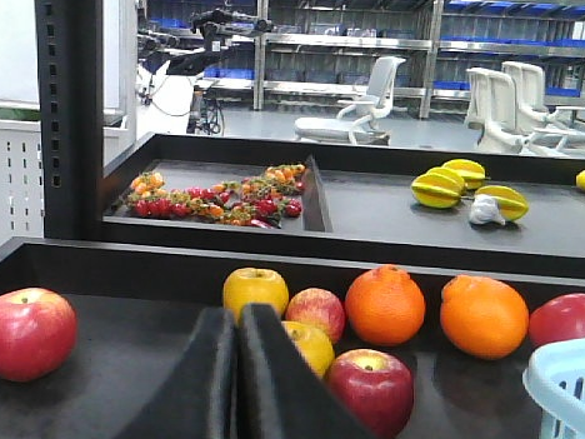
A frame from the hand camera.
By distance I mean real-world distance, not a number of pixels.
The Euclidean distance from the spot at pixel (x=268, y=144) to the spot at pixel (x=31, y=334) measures 105.3 cm.
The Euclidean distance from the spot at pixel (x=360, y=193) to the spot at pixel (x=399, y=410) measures 88.9 cm.
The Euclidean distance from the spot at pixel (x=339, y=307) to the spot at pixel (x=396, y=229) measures 48.7 cm.
